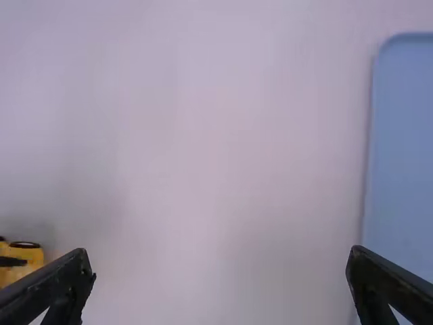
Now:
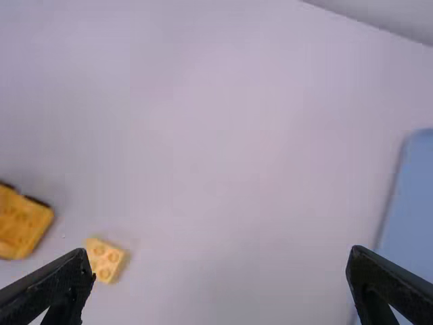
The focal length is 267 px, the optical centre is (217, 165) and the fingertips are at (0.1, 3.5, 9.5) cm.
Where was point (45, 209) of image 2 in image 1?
[34, 250]
